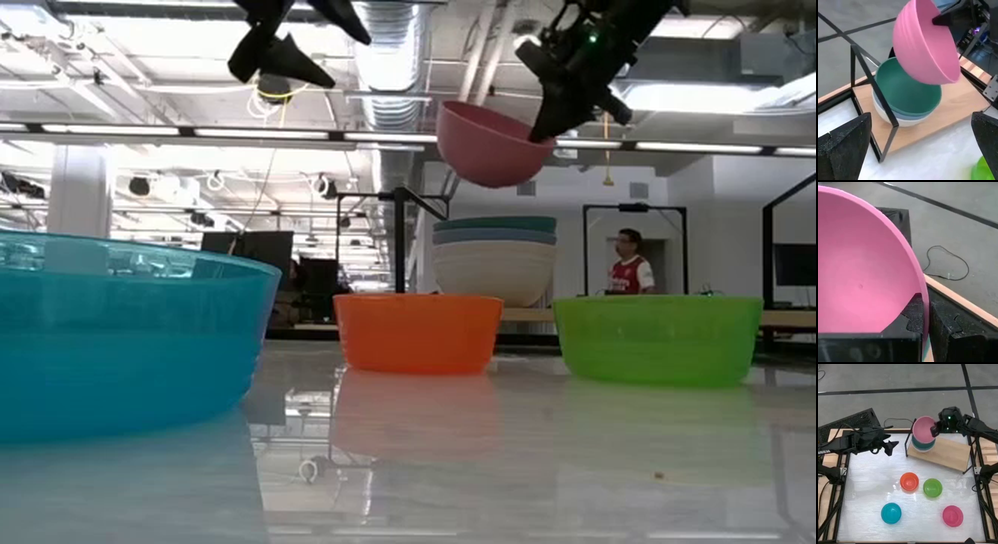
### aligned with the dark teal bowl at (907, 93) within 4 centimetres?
no

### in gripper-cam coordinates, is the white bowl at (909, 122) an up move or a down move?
down

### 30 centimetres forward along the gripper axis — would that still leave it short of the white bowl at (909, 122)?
no

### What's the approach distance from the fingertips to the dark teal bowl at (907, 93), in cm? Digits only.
24.4

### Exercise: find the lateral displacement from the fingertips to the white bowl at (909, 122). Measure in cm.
0.7 to the left

